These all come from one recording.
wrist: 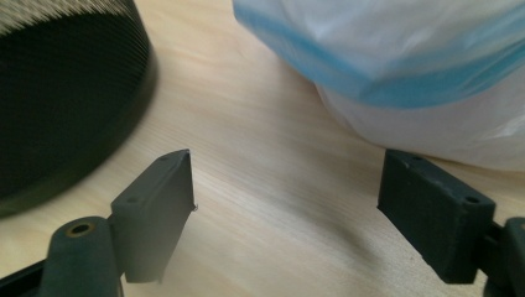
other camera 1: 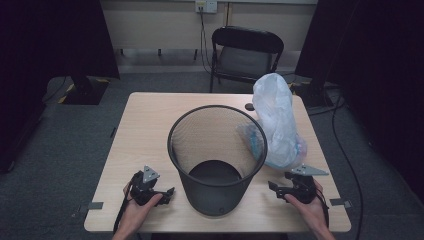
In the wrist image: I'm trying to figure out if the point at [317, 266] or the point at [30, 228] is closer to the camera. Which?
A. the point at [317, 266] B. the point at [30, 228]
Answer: A
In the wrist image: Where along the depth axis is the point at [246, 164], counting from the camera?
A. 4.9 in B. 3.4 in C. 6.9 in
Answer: C
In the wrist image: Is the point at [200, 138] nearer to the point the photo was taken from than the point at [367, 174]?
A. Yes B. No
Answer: B
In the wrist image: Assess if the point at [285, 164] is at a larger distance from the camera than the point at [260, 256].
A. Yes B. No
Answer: A
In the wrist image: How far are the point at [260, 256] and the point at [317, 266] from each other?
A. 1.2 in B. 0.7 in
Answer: A
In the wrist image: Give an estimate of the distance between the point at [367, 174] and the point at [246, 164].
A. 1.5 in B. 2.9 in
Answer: B
